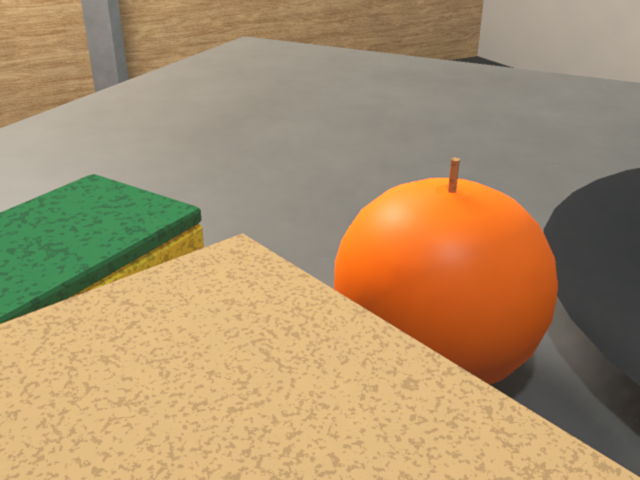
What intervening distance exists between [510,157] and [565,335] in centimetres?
17.2

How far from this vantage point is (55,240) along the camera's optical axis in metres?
0.230

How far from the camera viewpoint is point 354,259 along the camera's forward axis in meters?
0.202

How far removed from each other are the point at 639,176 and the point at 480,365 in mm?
186

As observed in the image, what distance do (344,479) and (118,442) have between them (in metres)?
0.047

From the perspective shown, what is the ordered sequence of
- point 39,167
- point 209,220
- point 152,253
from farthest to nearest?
point 39,167 → point 209,220 → point 152,253

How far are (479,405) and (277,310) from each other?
0.058 meters

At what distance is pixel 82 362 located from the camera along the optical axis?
0.163m

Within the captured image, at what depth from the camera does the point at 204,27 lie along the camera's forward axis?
262.2cm

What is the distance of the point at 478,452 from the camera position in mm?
139

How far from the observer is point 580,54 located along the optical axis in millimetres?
2832

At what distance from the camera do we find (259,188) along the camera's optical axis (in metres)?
0.358

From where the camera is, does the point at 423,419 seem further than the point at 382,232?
No

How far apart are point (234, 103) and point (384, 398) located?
1.192ft

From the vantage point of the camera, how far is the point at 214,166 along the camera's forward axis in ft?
1.258

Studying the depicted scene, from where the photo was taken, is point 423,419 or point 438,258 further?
point 438,258

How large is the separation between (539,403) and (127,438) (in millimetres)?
132

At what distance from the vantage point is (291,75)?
54.7 cm

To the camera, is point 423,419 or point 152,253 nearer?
point 423,419

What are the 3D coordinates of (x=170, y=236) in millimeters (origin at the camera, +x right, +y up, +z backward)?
(-52, 1, -241)

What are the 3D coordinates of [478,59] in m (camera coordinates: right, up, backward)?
(0.758, 0.863, -3.300)

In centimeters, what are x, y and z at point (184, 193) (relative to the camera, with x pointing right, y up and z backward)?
(-6.9, 2.4, -35.2)

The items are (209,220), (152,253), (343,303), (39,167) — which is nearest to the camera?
(343,303)
